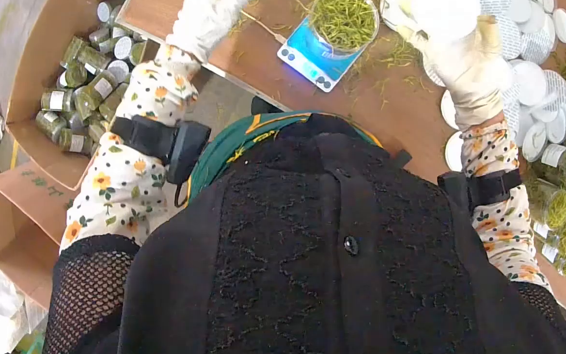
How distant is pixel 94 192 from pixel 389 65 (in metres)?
0.465

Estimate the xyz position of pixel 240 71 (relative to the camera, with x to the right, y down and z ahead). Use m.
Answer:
(-0.071, -0.172, 0.463)

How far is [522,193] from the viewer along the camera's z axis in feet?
0.895

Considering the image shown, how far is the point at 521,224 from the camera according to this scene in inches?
10.60

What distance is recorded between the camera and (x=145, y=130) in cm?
27.7

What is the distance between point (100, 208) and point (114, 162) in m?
0.047

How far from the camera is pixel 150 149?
0.289 meters

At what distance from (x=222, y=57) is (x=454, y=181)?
390 mm

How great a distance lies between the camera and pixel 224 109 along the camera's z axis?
4.131 ft

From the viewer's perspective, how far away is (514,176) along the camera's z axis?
28.0 cm

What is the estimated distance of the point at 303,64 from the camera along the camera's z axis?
451 mm

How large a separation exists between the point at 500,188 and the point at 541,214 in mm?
274

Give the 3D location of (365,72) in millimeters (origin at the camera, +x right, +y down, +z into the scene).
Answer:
(135, -173, 458)

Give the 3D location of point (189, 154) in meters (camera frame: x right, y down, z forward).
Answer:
(-0.100, -0.024, 0.307)

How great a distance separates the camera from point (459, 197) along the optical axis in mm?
311

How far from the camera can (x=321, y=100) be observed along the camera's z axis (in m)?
0.470
